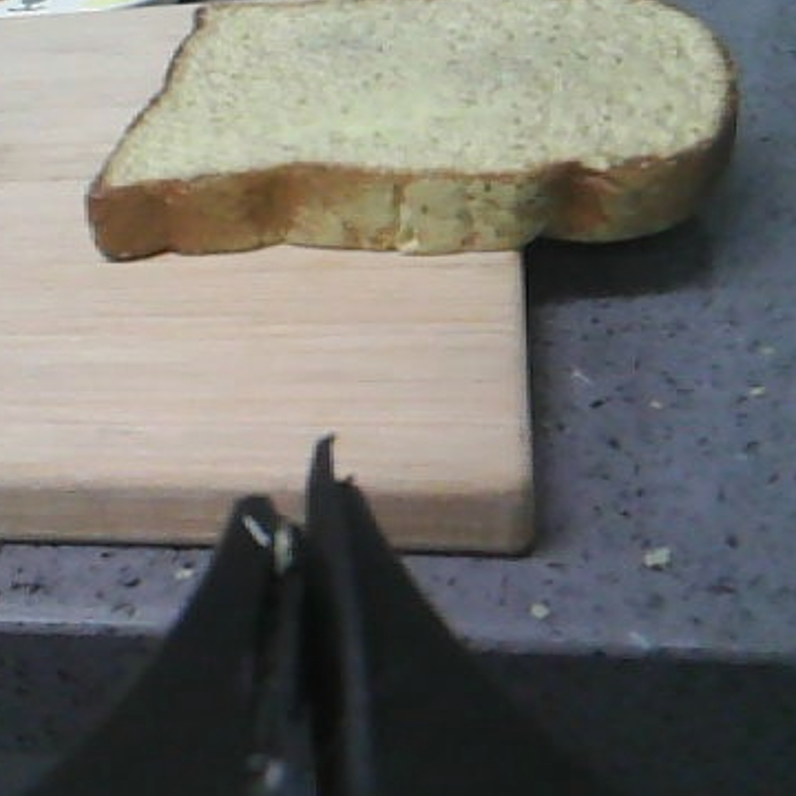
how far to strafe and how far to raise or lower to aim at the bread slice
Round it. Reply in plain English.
Getting the TCP in line with the bread slice takes 3 cm to the right and 2 cm up.
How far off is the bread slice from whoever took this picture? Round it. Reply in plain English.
The estimated depth of the bread slice from the camera is 25 cm.
